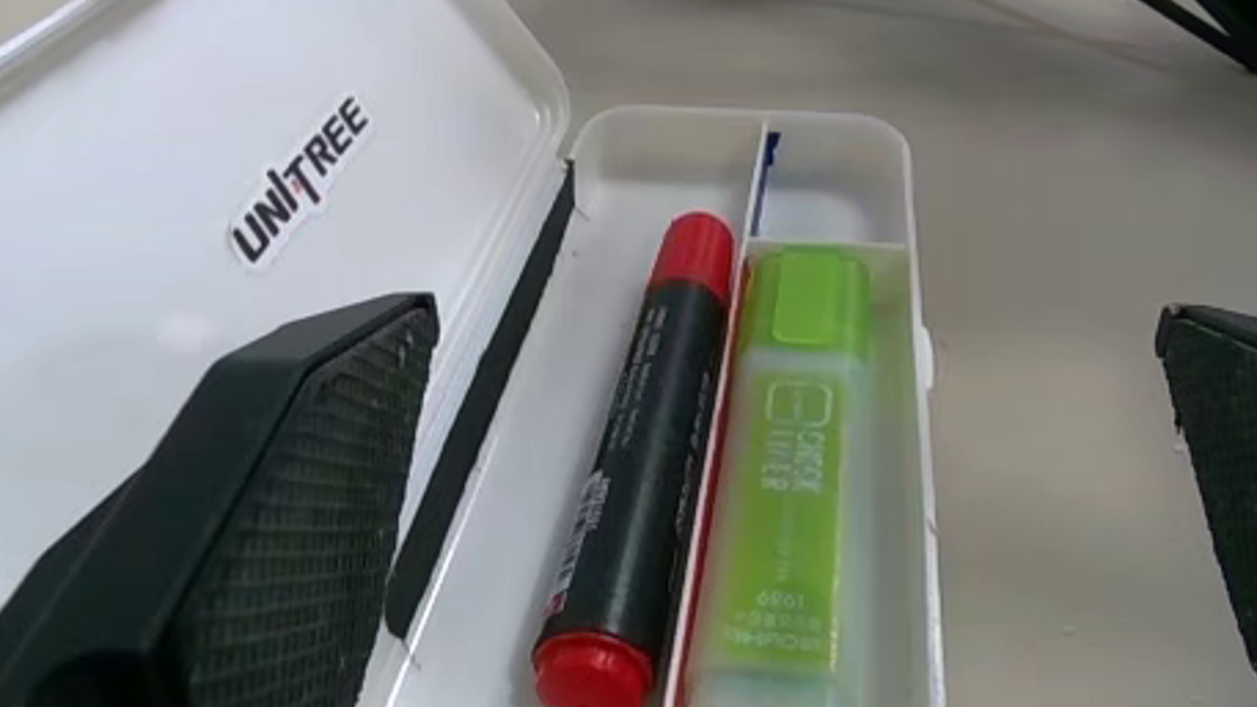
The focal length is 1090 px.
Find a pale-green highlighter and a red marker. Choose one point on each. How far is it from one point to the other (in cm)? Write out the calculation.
Pale-green highlighter: at (793, 499), depth: about 17.1 cm
Red marker: at (636, 471), depth: about 17.2 cm
Difference in the image plane: about 2.5 cm
Depth difference = 17.2 - 17.1 = 0.1 cm
Total distance = sqrt(difference in the image plane^2 + depth difference^2) = sqrt(2.5^2 + 0.1^2) = 2.5 cm
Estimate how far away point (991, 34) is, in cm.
34.5
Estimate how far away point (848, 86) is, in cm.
31.7
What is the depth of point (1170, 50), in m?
0.34
